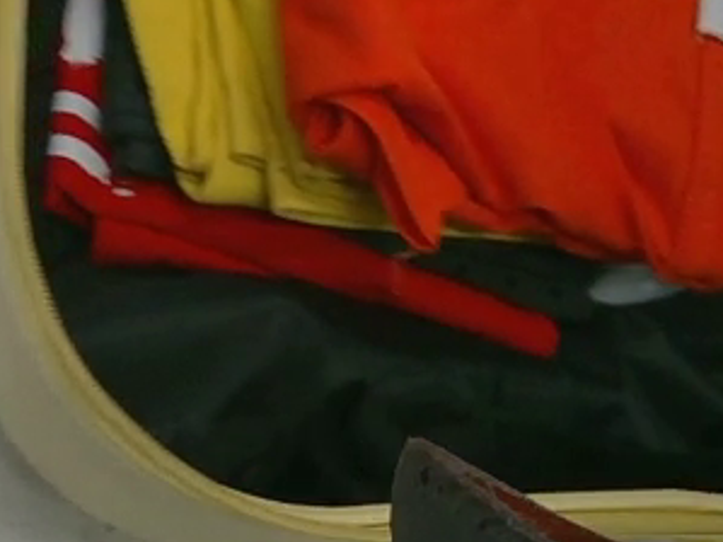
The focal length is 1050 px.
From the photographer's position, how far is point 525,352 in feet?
1.38

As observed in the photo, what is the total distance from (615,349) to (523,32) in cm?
14.0

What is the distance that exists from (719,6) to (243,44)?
0.553 feet

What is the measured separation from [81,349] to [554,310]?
19.1cm

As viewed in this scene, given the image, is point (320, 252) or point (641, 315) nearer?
point (320, 252)

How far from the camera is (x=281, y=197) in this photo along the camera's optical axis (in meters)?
0.34

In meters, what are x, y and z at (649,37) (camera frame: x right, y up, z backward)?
(0.095, 0.079, -0.398)

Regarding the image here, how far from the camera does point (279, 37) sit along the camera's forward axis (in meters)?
0.34

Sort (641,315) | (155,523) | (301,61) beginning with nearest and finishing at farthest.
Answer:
(155,523), (301,61), (641,315)

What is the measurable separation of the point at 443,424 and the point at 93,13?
0.19 metres

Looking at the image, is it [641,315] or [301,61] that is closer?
[301,61]

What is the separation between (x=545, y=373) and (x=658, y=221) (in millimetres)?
68

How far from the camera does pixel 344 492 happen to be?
32.9 centimetres

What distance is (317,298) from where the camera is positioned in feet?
1.23

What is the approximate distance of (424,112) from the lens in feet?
1.08

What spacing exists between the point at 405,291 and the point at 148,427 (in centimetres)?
10.7

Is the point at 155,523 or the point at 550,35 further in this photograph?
the point at 550,35

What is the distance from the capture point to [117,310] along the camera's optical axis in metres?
0.35

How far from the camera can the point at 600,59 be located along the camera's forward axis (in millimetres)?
391

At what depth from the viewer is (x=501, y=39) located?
37.5 centimetres

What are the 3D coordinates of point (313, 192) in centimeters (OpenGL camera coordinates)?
(-1.7, 2.5, -34.3)

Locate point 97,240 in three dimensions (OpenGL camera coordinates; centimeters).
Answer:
(-9.0, 1.1, -35.0)

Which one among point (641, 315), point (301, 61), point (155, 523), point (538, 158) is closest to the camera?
point (155, 523)
